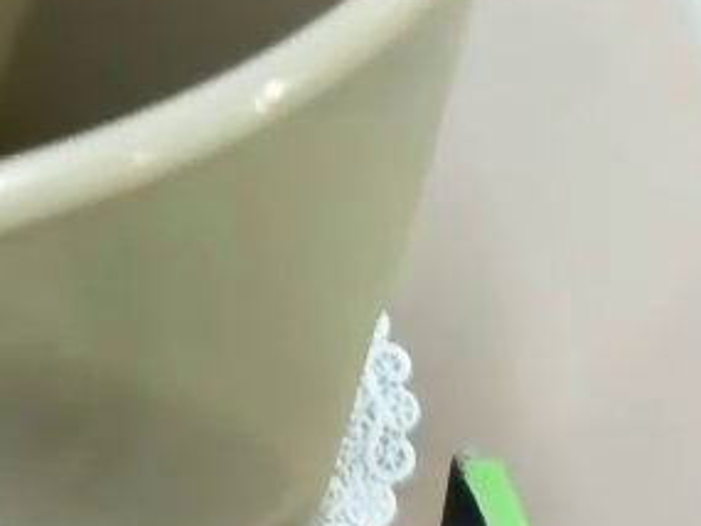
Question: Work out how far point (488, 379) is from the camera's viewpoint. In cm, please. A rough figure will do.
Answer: 20

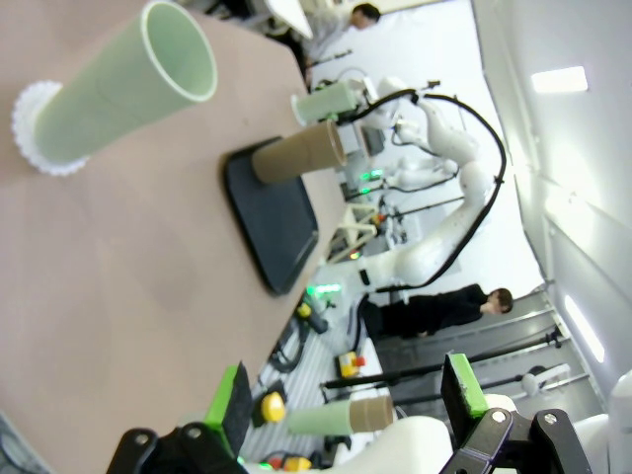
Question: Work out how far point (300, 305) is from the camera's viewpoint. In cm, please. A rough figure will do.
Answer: 99

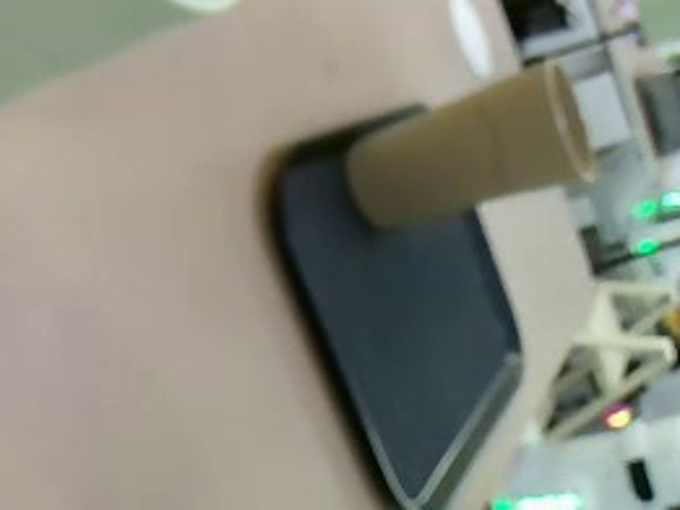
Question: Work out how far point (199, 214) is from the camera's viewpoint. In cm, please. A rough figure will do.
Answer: 51

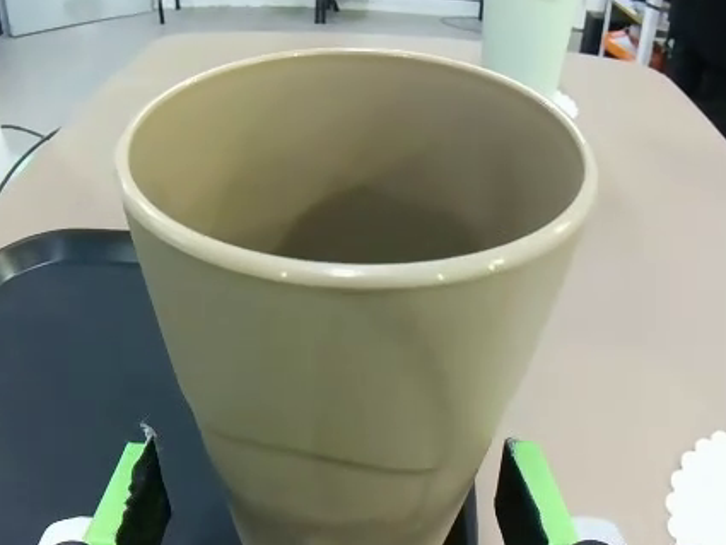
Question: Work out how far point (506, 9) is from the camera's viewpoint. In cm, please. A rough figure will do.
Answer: 45

